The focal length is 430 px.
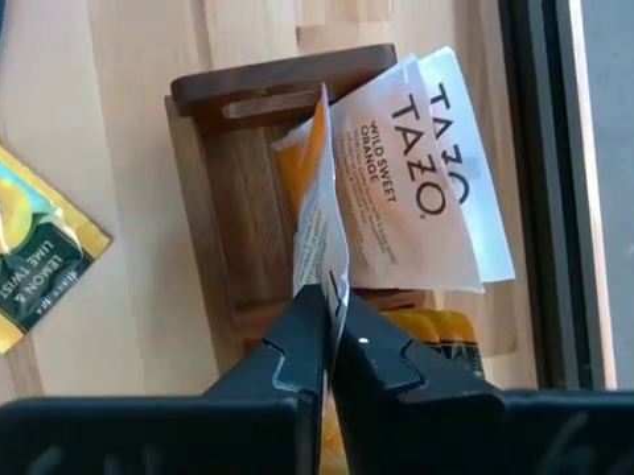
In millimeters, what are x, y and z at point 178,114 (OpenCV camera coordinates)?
(-46, -41, 139)

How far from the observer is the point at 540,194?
0.200 m

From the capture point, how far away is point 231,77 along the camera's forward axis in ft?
0.416

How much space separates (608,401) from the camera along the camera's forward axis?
37 mm

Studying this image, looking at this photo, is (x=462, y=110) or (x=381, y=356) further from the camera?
(x=462, y=110)

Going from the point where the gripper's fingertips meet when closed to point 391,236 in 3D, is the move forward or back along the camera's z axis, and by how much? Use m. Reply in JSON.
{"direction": "forward", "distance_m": 0.030}

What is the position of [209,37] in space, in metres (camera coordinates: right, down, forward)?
(-0.047, -0.087, 0.183)

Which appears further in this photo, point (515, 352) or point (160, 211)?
point (515, 352)

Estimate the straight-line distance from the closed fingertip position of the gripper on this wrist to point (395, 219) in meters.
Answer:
0.041

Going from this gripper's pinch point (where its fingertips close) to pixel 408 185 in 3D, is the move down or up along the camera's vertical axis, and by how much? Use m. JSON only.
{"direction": "up", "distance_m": 0.034}

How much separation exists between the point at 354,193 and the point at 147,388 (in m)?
0.127

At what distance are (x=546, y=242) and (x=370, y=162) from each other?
0.364ft

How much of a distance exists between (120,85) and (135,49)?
17 mm

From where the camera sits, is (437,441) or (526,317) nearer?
(437,441)

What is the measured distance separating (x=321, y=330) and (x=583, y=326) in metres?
0.173

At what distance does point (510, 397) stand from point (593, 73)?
1360 mm

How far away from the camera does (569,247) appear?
19.9 centimetres

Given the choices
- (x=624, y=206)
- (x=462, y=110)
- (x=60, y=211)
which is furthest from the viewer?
(x=624, y=206)

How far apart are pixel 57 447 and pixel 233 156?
0.164 metres

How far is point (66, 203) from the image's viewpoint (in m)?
0.176

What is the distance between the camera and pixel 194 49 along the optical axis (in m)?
0.183

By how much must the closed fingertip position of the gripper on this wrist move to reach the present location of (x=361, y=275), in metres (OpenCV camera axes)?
(0.011, -0.005, 0.040)

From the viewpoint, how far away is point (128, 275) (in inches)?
7.20

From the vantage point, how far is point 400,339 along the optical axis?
0.251ft

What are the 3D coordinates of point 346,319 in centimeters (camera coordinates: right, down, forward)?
(0.6, 1.6, 8.6)

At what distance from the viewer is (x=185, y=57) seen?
0.598 feet

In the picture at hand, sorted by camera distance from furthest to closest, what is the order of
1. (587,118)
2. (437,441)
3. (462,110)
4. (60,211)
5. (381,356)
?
1. (587,118)
2. (60,211)
3. (462,110)
4. (381,356)
5. (437,441)
